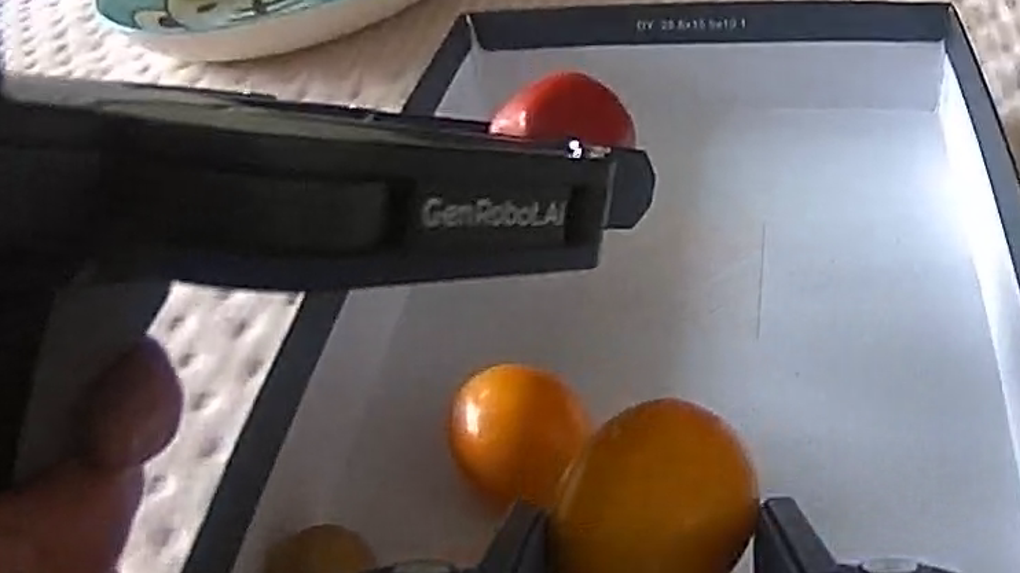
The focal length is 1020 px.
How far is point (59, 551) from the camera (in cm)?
14.0
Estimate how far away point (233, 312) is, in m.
0.30
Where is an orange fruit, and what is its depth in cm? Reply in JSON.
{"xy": [656, 509], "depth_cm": 13.2}
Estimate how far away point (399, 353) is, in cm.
27.4
